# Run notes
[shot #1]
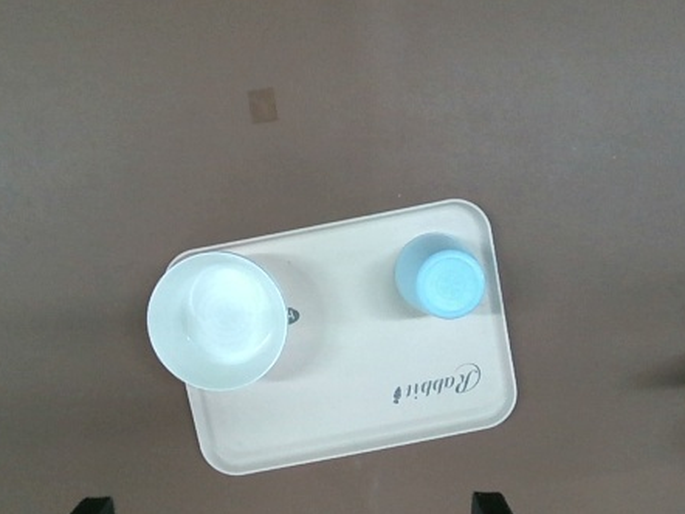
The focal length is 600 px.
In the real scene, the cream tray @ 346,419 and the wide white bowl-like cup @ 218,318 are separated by 156 millimeters, point to point.
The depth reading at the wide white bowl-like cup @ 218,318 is 545 millimeters.
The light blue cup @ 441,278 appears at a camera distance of 480 millimeters.
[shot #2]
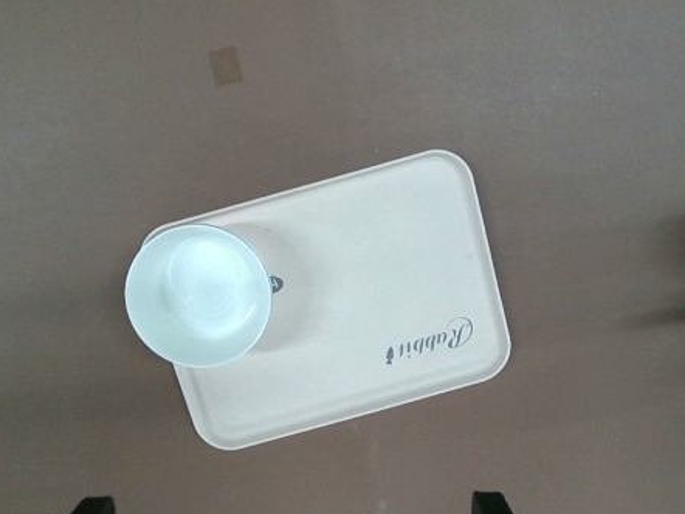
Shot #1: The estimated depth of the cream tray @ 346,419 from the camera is 573 millimeters.
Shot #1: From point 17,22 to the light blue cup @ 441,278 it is 440 millimeters.
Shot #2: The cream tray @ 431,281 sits 554 millimeters from the camera.
